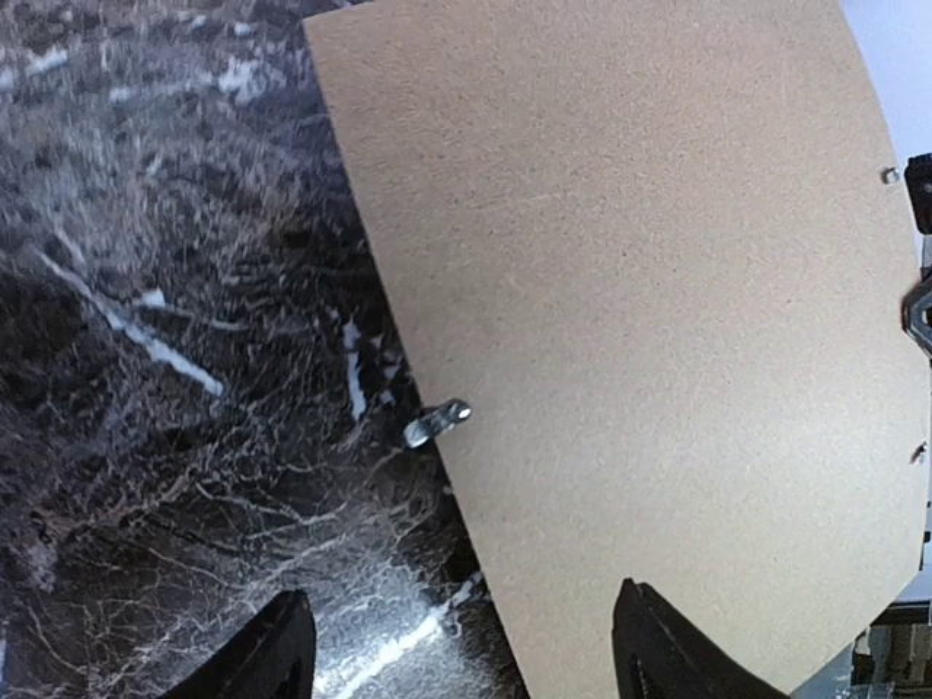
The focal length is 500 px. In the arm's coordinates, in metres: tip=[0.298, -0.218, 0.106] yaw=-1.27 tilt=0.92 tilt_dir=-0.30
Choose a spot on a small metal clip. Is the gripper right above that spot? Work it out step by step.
Small metal clip: pixel (441, 418)
Where the gripper would land: (309, 563)
Error right in the image: about 0.025 m
Error up in the image: about 0.051 m
Image right, in the arm's axes = (cos(yaw), sin(yaw)) = (cos(-1.27), sin(-1.27)) = (0.296, -0.955)
Image up, in the arm's axes = (-sin(yaw), cos(yaw)) = (0.955, 0.296)
Move = error right * image right + error up * image up = 0.025 * (0.296, -0.955) + 0.051 * (0.955, 0.296) = (0.056, -0.009) m
Target = tip + move = (0.298, -0.218) + (0.056, -0.009) = (0.354, -0.227) m
Length of the move = sqrt(0.056^2 + (-0.009)^2) = 0.057 m
Lined up (within 0.02 m)? 0.057 >= 0.02, so no
